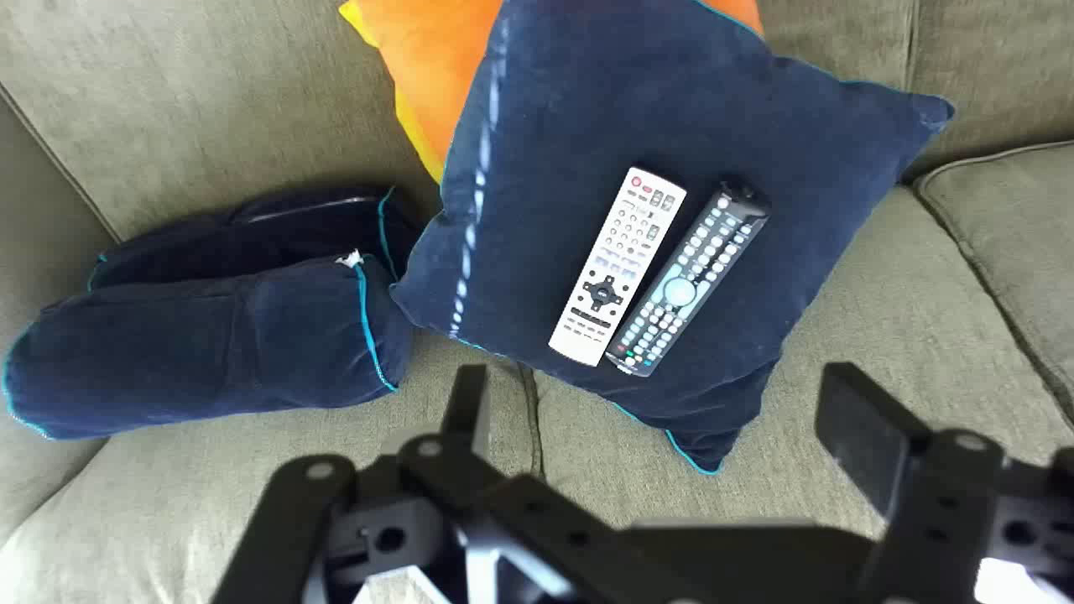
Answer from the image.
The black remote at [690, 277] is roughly 4.6 cm across.
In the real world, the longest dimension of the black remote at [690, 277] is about 19.9 cm.
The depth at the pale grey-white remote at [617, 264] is 54.3 cm.
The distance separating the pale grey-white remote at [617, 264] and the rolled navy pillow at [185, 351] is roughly 46.6 cm.
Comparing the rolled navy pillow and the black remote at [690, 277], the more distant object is the rolled navy pillow.
